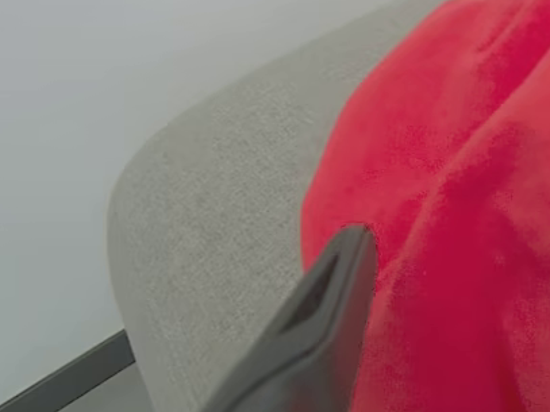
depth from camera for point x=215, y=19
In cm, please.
approximately 70.9 cm

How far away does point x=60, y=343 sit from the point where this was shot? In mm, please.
approximately 773 mm

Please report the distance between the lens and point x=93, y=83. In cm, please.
approximately 70.1 cm

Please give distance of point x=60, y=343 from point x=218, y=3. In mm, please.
approximately 385 mm

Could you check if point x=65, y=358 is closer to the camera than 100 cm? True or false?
true

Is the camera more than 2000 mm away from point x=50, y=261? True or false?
false

